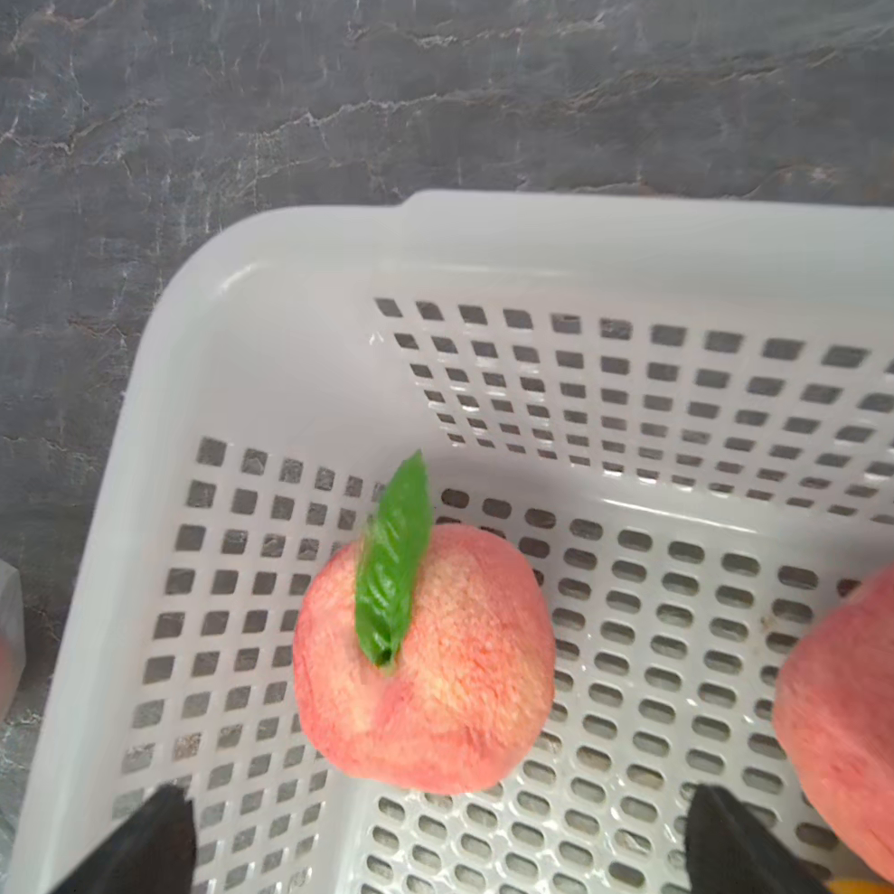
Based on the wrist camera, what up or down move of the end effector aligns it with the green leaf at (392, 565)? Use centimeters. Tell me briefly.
Approximately 0.3 centimeters up.
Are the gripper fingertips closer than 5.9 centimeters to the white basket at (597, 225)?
No.
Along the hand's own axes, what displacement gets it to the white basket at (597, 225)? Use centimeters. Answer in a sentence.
The gripper should go 2.8 centimeters right, 7.7 centimeters up and 5.6 centimeters forward.
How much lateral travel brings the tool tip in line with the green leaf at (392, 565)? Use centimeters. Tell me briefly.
Around 1.1 centimeters left.
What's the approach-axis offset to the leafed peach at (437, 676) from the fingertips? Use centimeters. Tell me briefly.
About 4.7 centimeters.
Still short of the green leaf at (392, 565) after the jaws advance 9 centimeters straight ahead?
No.
